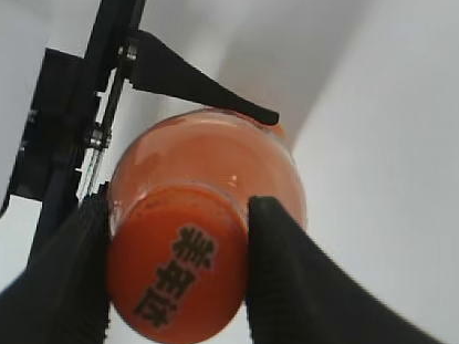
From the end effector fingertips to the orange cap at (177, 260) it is 1.7 cm.
